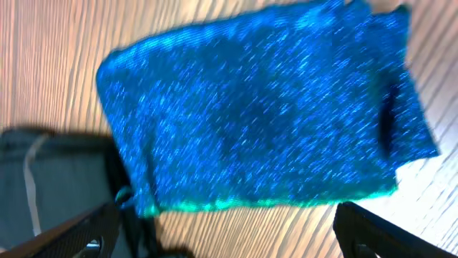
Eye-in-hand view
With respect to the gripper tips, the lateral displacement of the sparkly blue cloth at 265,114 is 3.2 cm right.
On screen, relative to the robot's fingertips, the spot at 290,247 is lower.
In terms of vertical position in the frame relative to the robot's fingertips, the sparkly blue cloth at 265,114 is further up.
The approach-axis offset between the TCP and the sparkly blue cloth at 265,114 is 11.3 cm.
